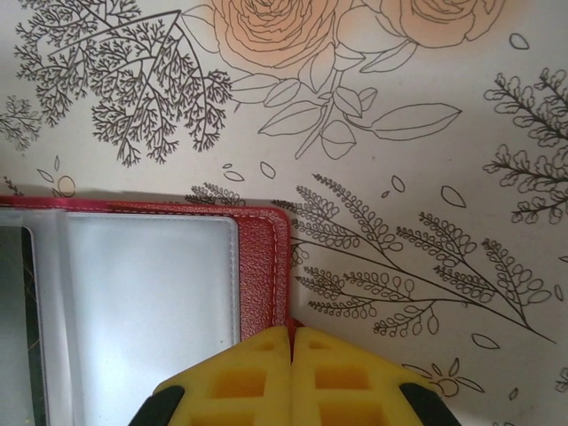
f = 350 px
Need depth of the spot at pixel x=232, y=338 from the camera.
4.1 inches
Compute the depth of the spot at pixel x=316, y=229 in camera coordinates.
3.7 inches
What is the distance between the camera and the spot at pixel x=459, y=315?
3.4 inches
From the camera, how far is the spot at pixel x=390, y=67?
3.3 inches
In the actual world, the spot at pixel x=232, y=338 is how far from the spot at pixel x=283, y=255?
1.2 inches
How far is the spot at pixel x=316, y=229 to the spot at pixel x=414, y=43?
2.0 inches
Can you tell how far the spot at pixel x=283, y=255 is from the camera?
3.8 inches
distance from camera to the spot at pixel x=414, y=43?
3.2 inches
